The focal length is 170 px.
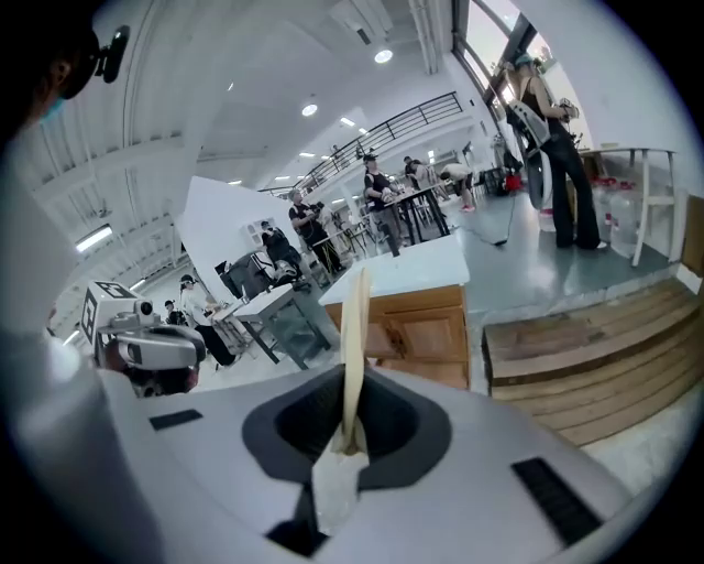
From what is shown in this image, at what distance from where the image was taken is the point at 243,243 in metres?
3.45

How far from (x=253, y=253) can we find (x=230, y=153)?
5781mm

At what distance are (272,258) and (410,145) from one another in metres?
5.59

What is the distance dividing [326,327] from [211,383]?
217.7 cm

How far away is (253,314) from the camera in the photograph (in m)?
1.20

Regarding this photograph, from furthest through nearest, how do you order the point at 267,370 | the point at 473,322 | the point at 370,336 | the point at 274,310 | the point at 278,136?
the point at 278,136 > the point at 267,370 > the point at 274,310 > the point at 473,322 > the point at 370,336

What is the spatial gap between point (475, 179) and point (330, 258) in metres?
5.21

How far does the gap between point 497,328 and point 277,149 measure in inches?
348.07

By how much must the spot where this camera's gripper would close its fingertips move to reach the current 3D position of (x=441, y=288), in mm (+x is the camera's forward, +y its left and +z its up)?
(362, -271, 36)

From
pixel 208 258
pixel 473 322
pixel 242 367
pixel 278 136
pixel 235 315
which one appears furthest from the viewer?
pixel 278 136

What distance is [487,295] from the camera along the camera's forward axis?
0.92 meters

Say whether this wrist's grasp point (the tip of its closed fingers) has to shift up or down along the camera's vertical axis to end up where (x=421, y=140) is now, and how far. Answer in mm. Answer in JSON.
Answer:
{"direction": "up", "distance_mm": 4723}

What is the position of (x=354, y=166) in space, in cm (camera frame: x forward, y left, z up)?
(548.1, -1.5, 431.7)

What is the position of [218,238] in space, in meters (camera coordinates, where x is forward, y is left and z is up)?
(2.860, 2.859, 0.922)

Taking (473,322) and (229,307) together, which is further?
(229,307)

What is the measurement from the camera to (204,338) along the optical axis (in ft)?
6.81

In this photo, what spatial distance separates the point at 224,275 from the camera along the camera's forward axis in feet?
8.27

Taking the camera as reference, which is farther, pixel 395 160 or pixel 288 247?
pixel 395 160

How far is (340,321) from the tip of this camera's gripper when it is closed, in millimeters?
669

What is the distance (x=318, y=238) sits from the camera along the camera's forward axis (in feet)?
8.97

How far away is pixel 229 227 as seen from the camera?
10.464ft

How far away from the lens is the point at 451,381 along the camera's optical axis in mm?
743

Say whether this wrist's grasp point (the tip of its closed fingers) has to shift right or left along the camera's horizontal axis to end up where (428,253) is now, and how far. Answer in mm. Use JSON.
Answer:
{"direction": "right", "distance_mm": 325}

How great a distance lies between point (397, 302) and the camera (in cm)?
56.9

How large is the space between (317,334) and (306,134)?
785.4 cm

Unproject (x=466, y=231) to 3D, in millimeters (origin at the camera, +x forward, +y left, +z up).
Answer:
(2017, -1578, 708)

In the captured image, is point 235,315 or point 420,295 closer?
point 420,295
